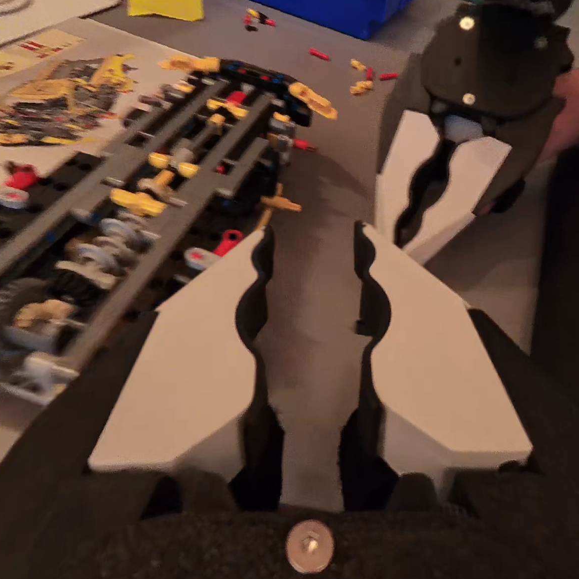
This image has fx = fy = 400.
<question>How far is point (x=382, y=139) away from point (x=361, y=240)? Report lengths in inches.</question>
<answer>5.4 inches.</answer>
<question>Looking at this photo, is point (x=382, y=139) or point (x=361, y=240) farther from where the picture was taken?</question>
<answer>Point (x=382, y=139).</answer>
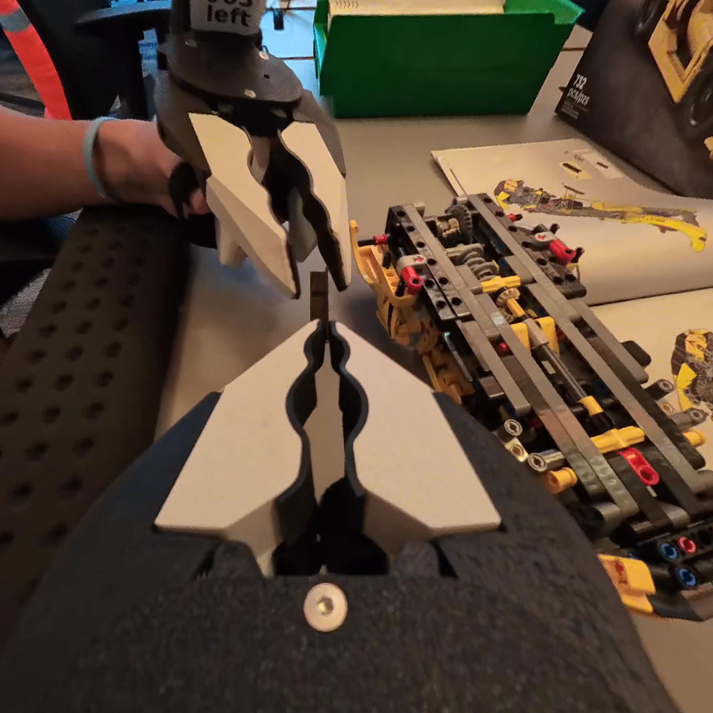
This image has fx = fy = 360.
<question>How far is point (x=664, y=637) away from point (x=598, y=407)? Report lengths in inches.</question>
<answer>4.3 inches.</answer>
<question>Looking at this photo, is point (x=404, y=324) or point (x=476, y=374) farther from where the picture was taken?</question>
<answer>Point (x=404, y=324).</answer>
